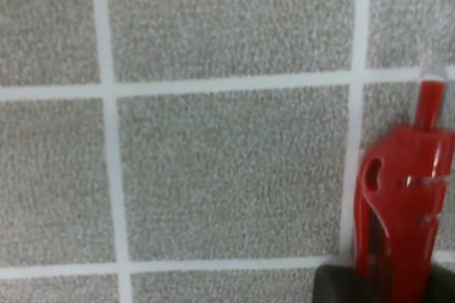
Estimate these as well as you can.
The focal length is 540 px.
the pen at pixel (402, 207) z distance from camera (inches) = 4.0
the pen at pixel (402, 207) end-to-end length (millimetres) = 42
